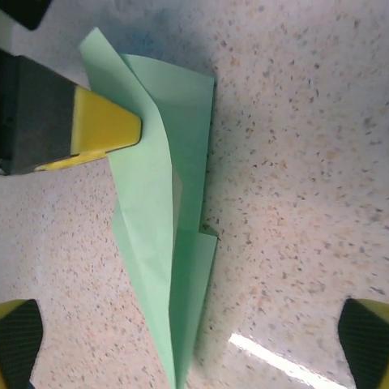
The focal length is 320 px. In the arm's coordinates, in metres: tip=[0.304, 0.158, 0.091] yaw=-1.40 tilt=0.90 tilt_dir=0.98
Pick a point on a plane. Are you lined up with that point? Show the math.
Plane: pixel (164, 211)
Going straight down, the gripper lands at: (304, 281)
Error right in the picture ≈ -0.056 m
Error up in the picture ≈ 0.035 m
Picture right, in the arm's axes = (cos(yaw), sin(yaw)) = (cos(-1.40), sin(-1.40)) = (0.170, -0.985)
Picture up, in the arm's axes = (-sin(yaw), cos(yaw)) = (0.985, 0.170)
Move = error right × picture right + error up × picture up = -0.056 × (0.170, -0.985) + 0.035 × (0.985, 0.170) = (0.025, 0.061) m
Target = tip + move = (0.304, 0.158) + (0.025, 0.061) = (0.329, 0.219) m
Length of the move = √(0.025² + 0.061²) = 0.066 m
Lined up (within 0.02 m)? 0.066 ≥ 0.02, so no
